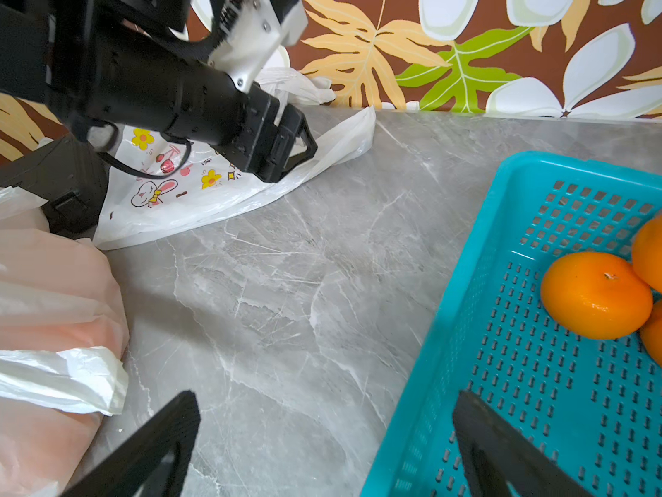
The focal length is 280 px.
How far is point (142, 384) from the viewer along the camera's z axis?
0.311m

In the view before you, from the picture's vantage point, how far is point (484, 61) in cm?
43.0

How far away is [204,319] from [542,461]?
13.62 inches

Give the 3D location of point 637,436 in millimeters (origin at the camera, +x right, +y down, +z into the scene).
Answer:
(250, 143, 233)

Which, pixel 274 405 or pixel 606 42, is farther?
pixel 606 42

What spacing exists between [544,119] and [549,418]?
1.352ft

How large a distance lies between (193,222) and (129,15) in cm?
29.7

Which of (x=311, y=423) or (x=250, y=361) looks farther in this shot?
(x=250, y=361)

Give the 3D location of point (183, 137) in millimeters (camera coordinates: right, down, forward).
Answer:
(-118, -82, 219)

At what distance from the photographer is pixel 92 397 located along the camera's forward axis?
0.236 metres

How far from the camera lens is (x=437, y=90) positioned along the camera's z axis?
0.482m

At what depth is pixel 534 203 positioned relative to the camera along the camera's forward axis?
0.285m

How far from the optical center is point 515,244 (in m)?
0.320

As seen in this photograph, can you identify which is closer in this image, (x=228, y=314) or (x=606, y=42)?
(x=228, y=314)

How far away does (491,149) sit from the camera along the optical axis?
0.419 m

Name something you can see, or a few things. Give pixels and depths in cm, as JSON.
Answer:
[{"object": "oranges", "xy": [597, 294], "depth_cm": 24.4}, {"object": "teal basket", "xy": [500, 387], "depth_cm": 26.3}]

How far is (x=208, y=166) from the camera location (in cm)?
48.1

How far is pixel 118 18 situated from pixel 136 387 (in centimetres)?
32.6
